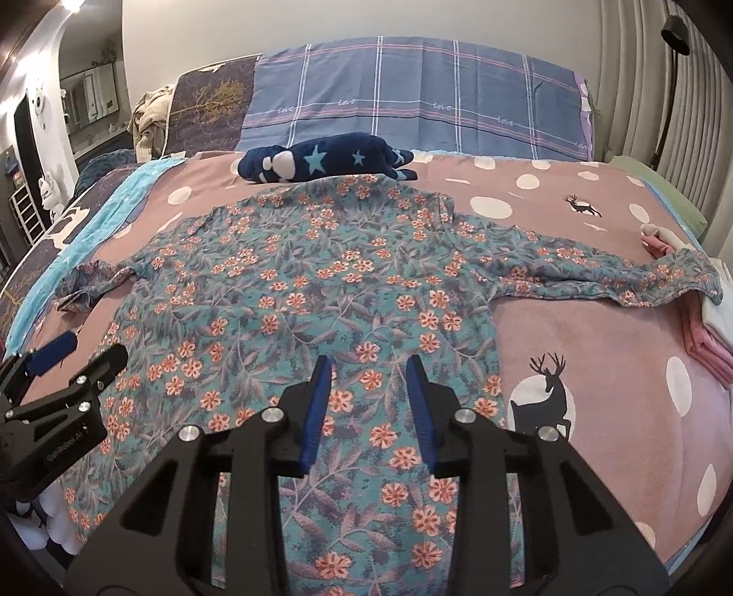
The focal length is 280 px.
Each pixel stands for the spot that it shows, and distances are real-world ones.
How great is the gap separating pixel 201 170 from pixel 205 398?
0.708 meters

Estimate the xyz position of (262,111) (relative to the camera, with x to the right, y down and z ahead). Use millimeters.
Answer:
(-423, -732, 919)

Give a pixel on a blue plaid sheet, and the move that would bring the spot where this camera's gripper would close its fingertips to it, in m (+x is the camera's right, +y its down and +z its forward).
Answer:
(412,87), offset (0.168, -0.789, 0.703)

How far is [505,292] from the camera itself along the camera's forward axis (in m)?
0.255

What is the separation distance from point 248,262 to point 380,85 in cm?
92.5

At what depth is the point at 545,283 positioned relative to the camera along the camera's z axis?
0.262m

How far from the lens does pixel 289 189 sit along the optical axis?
0.398 m

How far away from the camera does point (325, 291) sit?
27.3 cm

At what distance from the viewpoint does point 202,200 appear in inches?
19.84

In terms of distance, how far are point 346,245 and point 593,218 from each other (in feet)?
1.655

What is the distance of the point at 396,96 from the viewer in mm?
848

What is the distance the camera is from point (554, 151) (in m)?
0.816

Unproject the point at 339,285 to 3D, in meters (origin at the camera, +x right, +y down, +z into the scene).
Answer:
(-0.027, -0.006, 0.279)

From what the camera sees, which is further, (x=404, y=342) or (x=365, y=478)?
(x=404, y=342)

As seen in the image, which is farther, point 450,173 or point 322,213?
point 450,173

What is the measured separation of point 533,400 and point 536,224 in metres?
0.271

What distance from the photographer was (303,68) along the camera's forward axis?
868mm

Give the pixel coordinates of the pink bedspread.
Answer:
(618,366)

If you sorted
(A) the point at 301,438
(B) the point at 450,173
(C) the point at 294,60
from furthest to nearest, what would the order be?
(C) the point at 294,60 → (B) the point at 450,173 → (A) the point at 301,438
